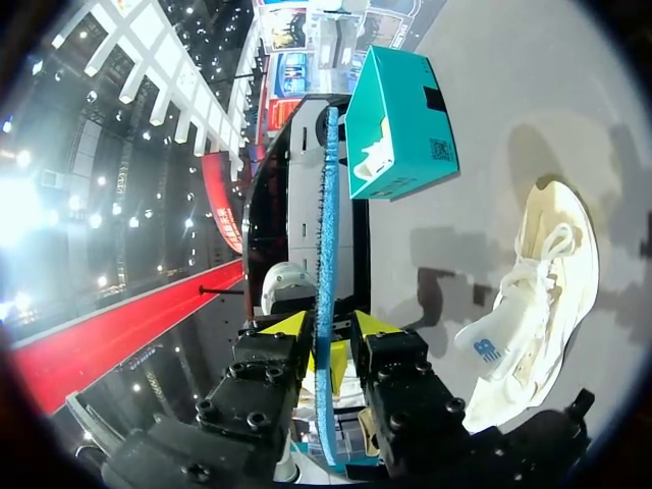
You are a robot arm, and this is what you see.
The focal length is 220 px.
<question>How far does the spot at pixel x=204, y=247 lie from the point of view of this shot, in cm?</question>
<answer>564.1</answer>
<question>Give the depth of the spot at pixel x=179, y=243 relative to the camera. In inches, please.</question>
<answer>201.3</answer>
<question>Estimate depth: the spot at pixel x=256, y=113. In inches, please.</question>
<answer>235.9</answer>
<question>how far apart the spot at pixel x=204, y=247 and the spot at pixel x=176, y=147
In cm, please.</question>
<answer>312.7</answer>
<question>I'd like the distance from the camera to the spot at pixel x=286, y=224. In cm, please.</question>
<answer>265.0</answer>
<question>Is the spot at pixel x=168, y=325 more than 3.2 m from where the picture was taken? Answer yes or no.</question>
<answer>yes</answer>
